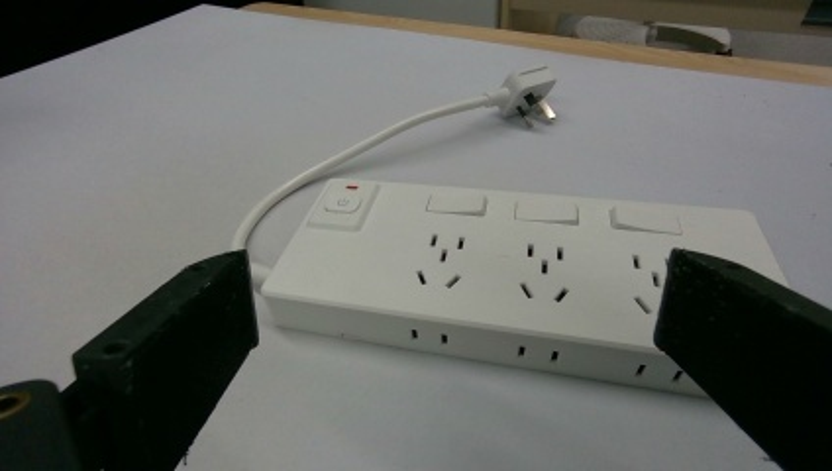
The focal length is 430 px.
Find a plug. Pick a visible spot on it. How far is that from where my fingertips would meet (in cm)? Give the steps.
Where the fingertips would meet: pixel (449, 260), depth ≈ 11.2 cm
Plug: pixel (530, 83), depth ≈ 29.5 cm
Ahead = object depth - fingertip depth = 29.5 - 11.2 = 18.3 cm
Right of the fingertips ≈ 7.1 cm
Down from the fingertips ≈ -11.2 cm
Distance = √(ahead² + right² + down²) = √(18.3² + 7.1² + (-11.2)²) = 22.6 cm
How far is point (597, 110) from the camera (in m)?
0.32
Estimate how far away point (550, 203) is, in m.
0.21
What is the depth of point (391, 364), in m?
0.18
